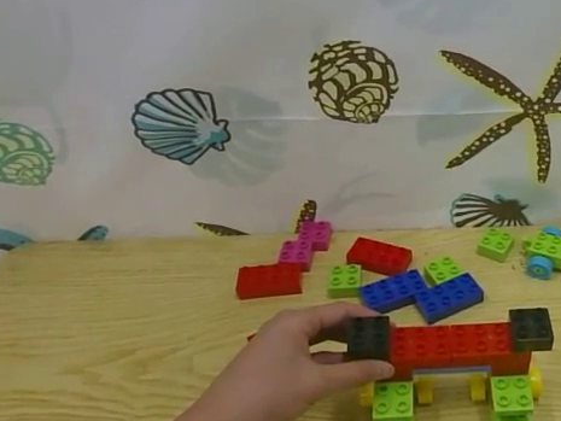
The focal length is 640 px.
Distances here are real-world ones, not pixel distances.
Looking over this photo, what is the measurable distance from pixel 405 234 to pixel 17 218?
1.380ft

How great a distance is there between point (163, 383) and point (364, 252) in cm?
22.9

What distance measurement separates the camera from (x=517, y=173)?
2.103ft

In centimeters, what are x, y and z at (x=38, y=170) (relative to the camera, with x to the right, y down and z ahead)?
(-23.8, -4.9, 74.8)

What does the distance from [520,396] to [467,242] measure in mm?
233

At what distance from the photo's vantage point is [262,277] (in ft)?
2.33

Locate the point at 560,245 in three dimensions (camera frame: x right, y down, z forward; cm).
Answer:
(29.0, 4.6, 63.9)

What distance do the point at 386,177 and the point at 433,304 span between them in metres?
0.15

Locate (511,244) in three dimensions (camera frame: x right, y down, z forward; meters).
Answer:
(0.247, 0.045, 0.673)

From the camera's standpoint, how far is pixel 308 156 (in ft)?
2.20

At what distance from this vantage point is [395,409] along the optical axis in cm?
52.2

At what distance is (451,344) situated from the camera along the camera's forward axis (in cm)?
51.0

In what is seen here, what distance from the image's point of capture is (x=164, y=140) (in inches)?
26.67

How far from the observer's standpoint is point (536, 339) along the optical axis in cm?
48.3

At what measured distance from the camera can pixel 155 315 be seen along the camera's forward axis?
72.5 centimetres

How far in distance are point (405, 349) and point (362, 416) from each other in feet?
0.34

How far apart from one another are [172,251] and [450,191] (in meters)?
0.32

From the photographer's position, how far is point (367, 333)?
514 millimetres
